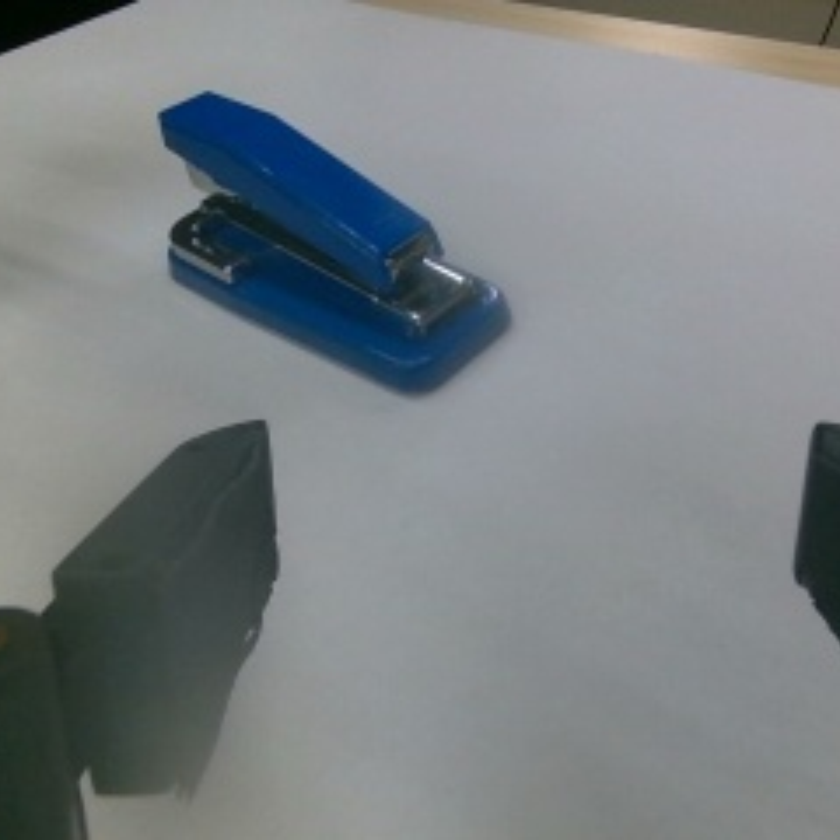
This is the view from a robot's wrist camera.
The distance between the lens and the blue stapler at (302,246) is 0.25 meters.
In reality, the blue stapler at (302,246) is 0.06 meters wide.
